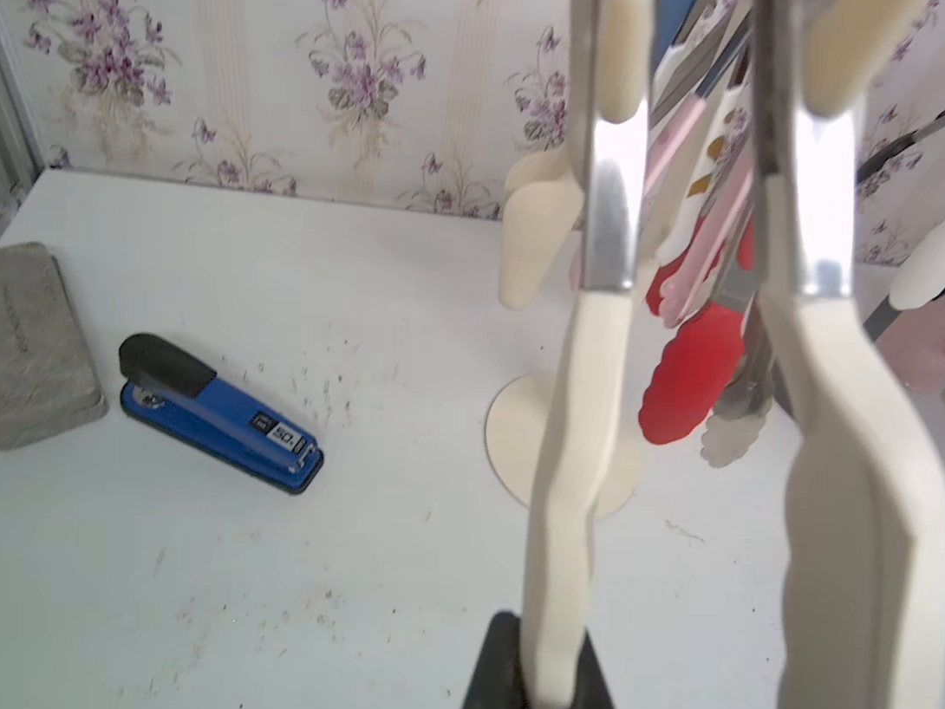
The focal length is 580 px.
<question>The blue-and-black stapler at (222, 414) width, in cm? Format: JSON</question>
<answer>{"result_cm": 5.1}</answer>
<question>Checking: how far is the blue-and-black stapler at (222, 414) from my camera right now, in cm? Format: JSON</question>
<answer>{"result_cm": 39.8}</answer>
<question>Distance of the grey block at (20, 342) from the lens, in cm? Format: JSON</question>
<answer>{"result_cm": 40.7}</answer>
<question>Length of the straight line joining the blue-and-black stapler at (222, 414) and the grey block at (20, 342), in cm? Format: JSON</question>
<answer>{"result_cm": 15.4}</answer>
